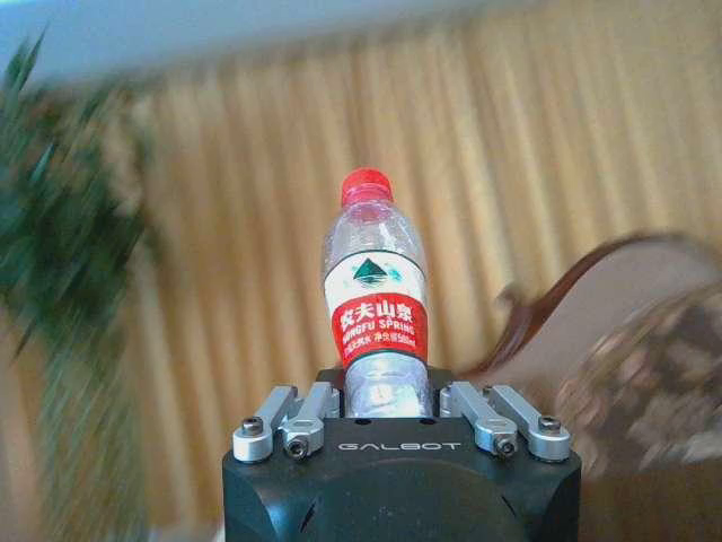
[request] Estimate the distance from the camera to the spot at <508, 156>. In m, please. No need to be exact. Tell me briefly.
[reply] Looks like 1.6 m.
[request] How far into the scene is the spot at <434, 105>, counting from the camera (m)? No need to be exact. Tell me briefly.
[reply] Approximately 1.6 m.
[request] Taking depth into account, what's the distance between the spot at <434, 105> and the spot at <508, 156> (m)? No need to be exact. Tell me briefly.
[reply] Best guess: 0.3 m.
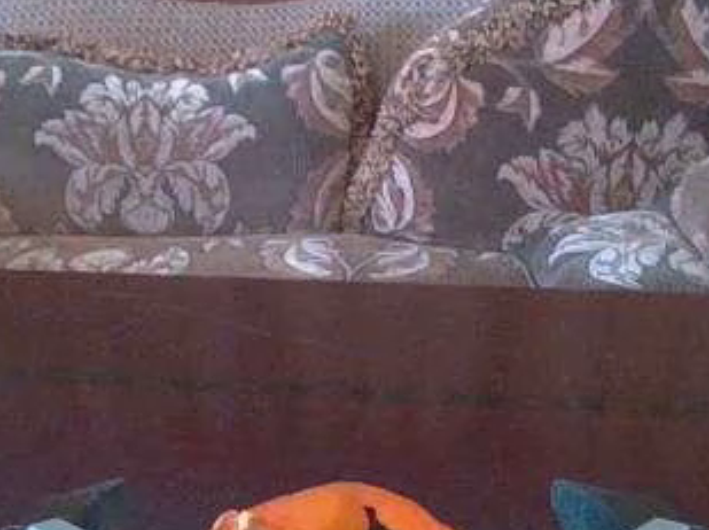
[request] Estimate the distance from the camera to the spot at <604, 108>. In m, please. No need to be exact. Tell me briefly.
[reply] Looks like 1.2 m.
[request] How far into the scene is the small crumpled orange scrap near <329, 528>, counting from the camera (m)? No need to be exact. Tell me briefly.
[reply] Approximately 0.2 m.
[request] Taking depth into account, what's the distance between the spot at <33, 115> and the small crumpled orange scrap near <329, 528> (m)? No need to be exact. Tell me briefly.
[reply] Best guess: 1.2 m.
